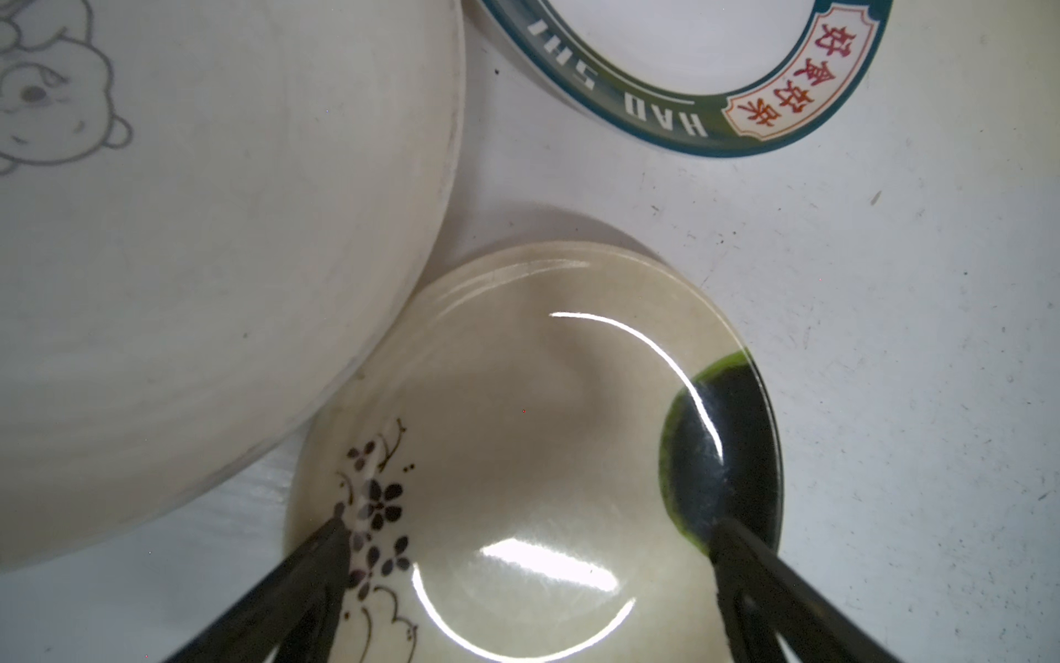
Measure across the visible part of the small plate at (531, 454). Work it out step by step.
Real size ≈ 15.2 cm
Opposite edges: (302, 453), (778, 451)
Apparent size = sqrt((778 - 302)^2 + (453 - 451)^2) = 476 px
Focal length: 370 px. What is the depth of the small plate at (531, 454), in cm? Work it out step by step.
Distance from the camera = focal length * real size / apparent size = 370 * 15.2 / 476 = 11.8 cm
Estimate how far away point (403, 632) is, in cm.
10.9
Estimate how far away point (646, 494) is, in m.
0.13
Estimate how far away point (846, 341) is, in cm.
15.7
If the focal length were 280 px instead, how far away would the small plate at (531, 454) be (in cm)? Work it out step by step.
Distance from the camera = focal length * real size / apparent size = 280 * 15.2 / 476 = 8.9 cm
